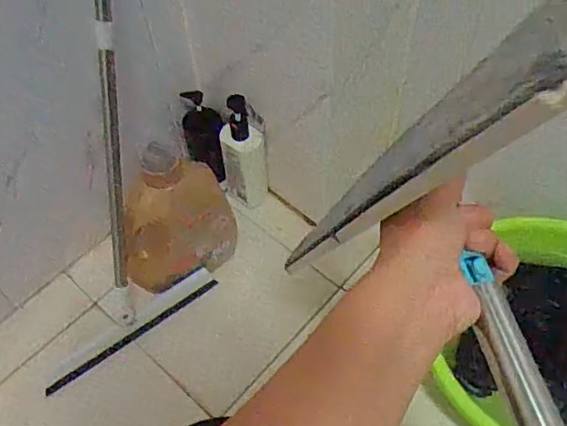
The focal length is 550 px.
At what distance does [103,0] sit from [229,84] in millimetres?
290

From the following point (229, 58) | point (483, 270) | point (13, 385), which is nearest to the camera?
point (483, 270)

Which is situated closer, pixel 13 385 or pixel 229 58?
pixel 13 385

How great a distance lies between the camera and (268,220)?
40.16 inches

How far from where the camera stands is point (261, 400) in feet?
0.891

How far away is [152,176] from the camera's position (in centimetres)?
77.9

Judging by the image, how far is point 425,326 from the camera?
0.295 meters

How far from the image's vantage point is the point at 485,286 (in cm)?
33.7

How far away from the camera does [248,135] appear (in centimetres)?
90.7

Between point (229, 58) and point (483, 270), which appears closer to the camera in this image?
point (483, 270)

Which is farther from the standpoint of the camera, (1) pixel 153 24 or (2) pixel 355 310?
(1) pixel 153 24

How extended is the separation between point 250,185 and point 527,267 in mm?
460

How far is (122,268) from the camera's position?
0.812m

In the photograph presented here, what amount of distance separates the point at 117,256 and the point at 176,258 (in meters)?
0.098

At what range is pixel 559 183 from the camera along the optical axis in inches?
30.98

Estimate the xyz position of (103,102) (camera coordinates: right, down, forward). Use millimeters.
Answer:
(-220, -134, 671)

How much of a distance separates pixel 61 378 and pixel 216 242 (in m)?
0.305

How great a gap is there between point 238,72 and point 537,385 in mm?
684

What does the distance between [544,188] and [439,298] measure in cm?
57.4

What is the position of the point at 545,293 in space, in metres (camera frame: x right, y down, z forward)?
(0.372, 0.115, 0.780)

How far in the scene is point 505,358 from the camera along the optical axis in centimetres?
32.0

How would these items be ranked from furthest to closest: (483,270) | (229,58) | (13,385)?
1. (229,58)
2. (13,385)
3. (483,270)

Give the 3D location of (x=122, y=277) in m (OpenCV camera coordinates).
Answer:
(-0.238, 0.095, 0.815)
